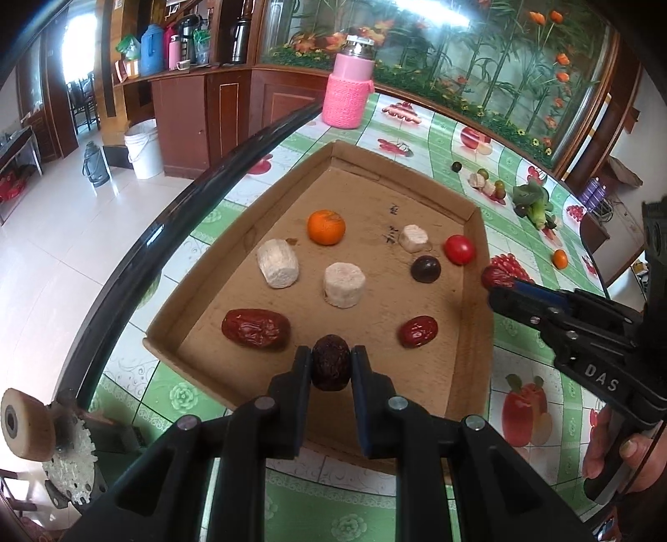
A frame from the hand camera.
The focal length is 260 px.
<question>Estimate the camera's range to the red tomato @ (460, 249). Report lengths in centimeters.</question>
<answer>approx. 23.4 centimeters</answer>
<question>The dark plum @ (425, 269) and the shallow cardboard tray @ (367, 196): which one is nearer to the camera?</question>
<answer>the dark plum</answer>
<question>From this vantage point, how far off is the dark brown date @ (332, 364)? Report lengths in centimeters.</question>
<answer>approx. 11.0 centimeters</answer>
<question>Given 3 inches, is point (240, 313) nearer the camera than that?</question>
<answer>no</answer>
